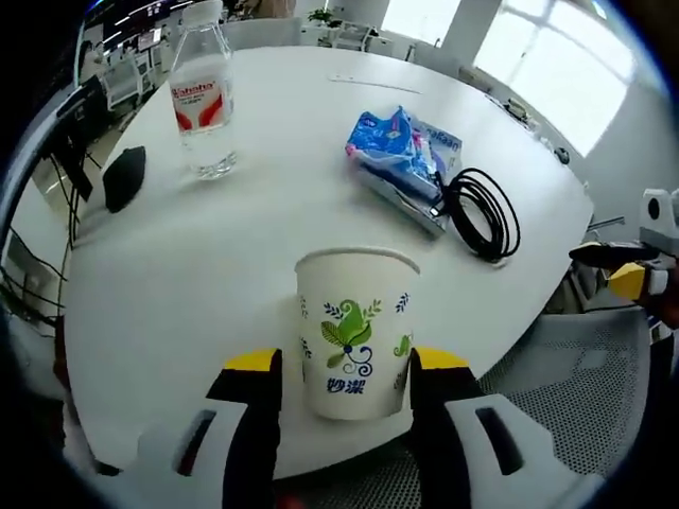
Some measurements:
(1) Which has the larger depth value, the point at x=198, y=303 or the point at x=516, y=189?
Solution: point at x=516, y=189
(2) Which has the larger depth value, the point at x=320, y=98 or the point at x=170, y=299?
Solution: point at x=320, y=98
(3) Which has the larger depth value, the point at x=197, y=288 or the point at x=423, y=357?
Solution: point at x=197, y=288
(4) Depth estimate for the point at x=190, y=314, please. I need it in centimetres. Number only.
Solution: 12.7
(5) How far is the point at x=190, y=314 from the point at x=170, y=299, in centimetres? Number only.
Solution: 2.3
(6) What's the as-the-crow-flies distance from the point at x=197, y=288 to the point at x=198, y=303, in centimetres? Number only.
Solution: 1.2
